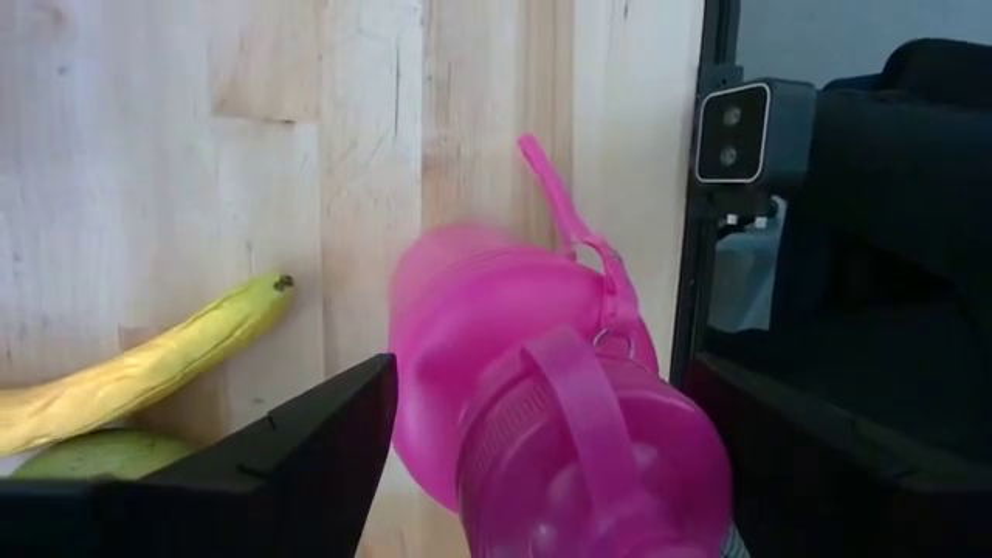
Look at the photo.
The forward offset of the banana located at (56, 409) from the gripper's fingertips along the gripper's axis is 6.4 centimeters.
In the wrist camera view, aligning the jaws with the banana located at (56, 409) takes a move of 17.9 centimeters to the left and 5.4 centimeters down.
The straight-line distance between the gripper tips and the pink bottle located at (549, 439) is 3.5 centimeters.
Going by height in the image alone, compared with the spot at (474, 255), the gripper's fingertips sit lower.
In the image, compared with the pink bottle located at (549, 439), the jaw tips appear higher.
